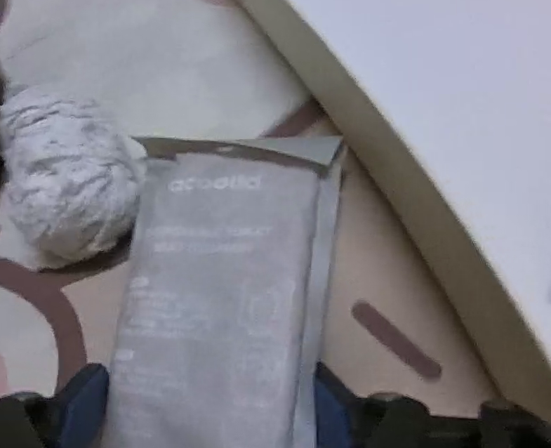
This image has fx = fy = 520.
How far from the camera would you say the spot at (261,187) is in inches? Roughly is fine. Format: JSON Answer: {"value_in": 6}
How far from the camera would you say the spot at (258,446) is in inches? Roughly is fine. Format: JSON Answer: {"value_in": 5}
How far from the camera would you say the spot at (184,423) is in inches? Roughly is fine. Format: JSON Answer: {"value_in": 5}
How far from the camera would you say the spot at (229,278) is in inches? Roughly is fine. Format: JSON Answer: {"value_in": 5}
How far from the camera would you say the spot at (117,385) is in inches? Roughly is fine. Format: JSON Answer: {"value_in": 5}
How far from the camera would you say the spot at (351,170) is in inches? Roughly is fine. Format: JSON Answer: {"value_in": 7}
